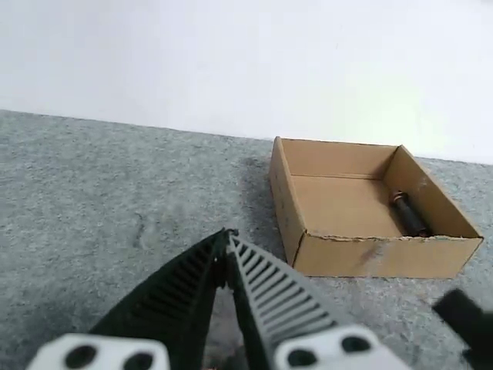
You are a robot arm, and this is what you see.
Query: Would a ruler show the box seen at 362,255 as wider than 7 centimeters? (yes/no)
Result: yes
